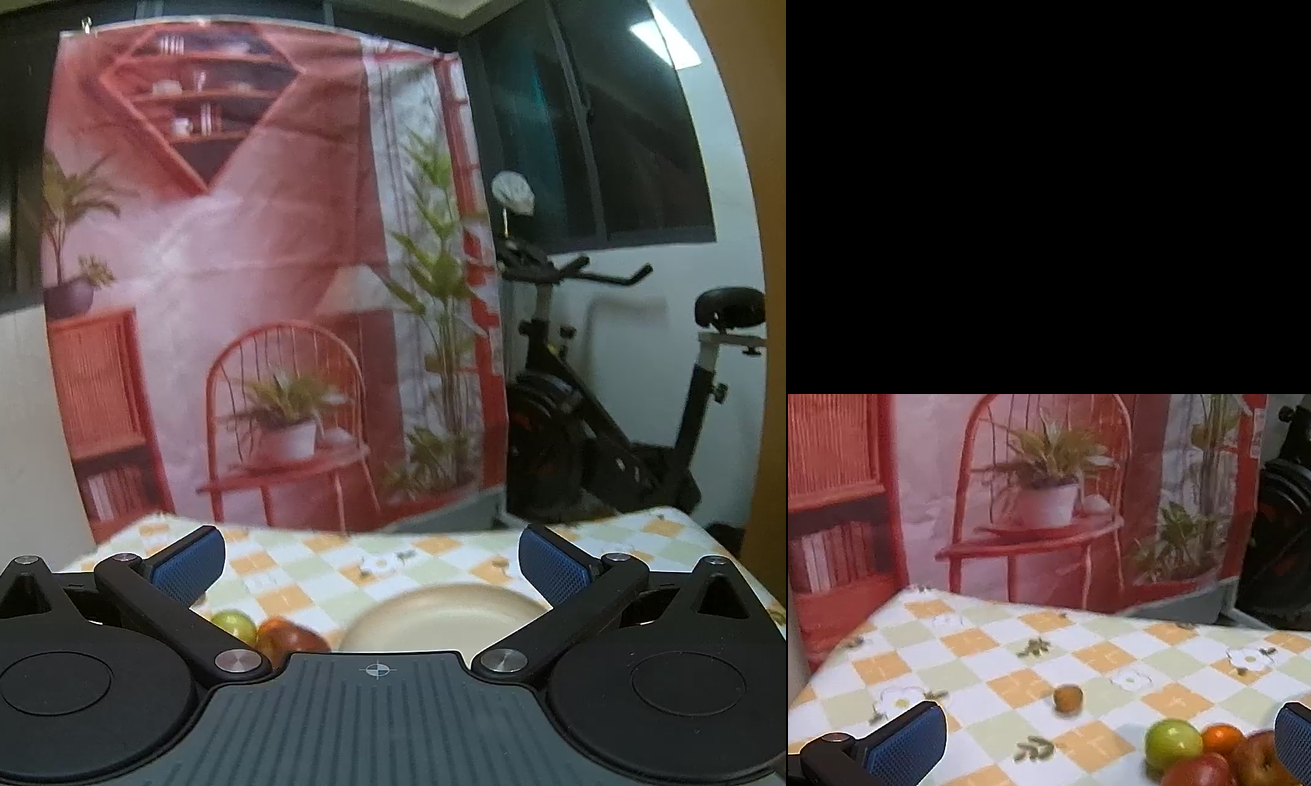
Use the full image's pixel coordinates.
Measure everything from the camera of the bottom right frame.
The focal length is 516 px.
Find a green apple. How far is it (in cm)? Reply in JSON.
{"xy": [1172, 743], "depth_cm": 39.7}
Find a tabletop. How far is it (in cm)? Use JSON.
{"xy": [995, 665], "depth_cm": 54.8}
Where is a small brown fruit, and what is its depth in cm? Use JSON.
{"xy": [1069, 698], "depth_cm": 47.6}
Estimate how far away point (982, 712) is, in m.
0.471
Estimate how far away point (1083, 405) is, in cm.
100.4
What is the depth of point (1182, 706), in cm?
50.5
